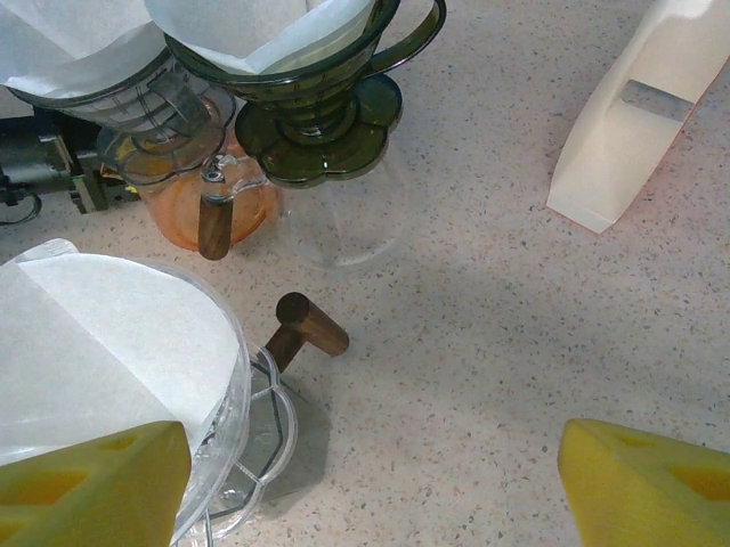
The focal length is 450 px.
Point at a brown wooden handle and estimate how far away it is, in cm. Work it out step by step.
Pixel: (217, 215)
Endpoints: (199, 227), (231, 229)
Apparent size = sqrt((231 - 199)^2 + (229 - 227)^2) = 32 px
Real size: about 2.1 cm
Depth = focal length * real size / apparent size = 450 * 2.1 / 32 = 29.5 cm
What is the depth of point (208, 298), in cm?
14.2
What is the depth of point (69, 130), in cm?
31.6
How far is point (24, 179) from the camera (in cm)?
31.9
